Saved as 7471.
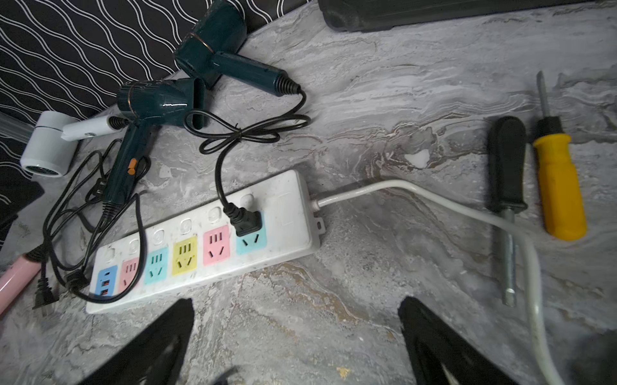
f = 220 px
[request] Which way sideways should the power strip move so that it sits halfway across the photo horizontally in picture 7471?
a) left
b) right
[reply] b)
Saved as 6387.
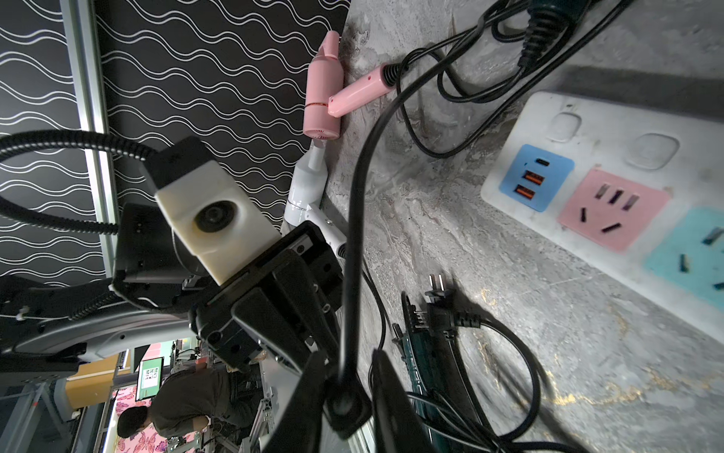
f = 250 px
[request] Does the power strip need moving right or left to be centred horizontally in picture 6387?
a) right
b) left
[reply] b)
